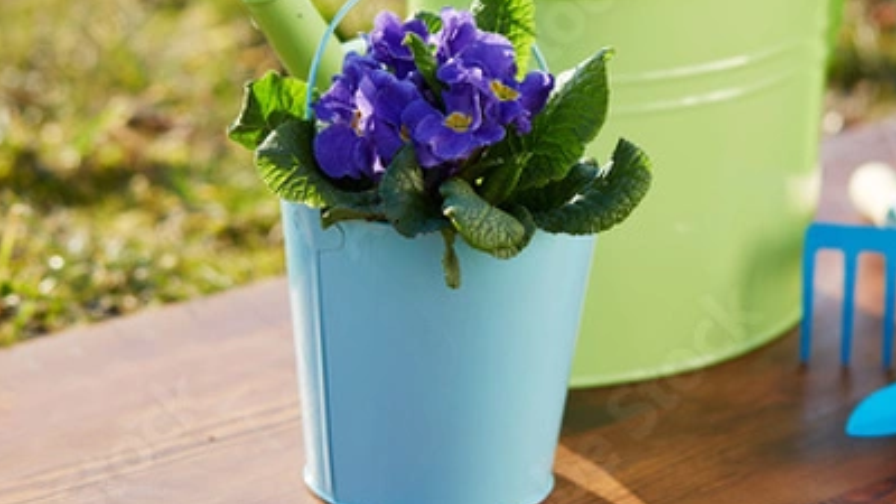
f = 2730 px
In this picture, how far from the camera is the blue metal bucket at pixel 431,368? Give it in centimeters. Answer: 108.3 cm
How far back from the lens is the potted plant at pixel 440,256? Give it in centimeters. Answer: 106.3 cm
